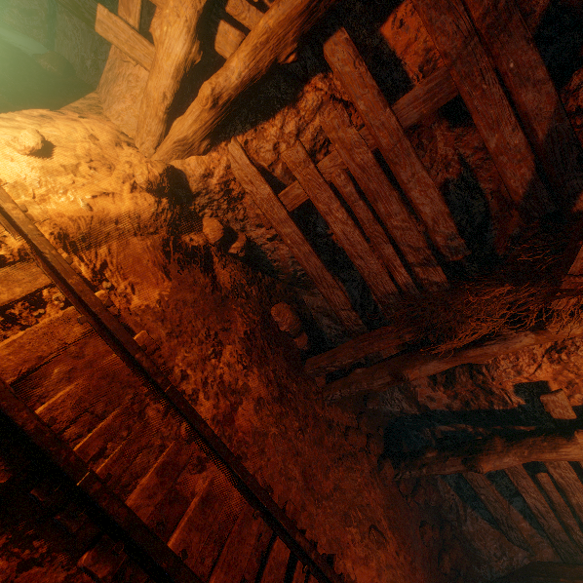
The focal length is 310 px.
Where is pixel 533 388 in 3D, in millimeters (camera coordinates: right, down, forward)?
(2951, 1181, 3873)

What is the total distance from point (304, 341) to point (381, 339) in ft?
3.37

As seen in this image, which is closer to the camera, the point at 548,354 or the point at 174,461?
the point at 174,461

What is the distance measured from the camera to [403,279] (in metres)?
3.36

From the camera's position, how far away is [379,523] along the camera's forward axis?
3.74 m

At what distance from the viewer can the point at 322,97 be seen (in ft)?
9.74

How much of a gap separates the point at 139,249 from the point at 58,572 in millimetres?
2219

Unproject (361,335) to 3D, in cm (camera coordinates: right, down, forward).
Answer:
(84, 54, 382)

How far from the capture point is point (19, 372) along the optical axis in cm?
177

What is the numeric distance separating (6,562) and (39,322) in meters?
1.22

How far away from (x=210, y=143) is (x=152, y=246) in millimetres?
1181

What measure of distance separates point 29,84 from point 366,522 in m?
6.09

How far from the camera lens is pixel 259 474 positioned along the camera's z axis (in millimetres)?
2716

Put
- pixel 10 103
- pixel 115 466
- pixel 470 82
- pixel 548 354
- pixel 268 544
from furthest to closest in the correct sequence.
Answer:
pixel 548 354, pixel 10 103, pixel 268 544, pixel 470 82, pixel 115 466

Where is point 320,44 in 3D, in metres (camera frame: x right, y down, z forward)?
(0.24, -2.07, 2.59)

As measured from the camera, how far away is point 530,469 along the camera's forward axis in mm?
4648

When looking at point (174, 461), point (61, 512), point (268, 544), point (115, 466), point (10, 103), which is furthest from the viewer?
point (10, 103)

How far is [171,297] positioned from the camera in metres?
2.87

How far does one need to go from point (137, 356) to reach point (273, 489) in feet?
5.50

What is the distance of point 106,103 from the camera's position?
340 centimetres

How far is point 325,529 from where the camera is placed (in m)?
3.23

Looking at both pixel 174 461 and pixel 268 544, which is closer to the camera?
pixel 174 461

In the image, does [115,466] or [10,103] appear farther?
[10,103]
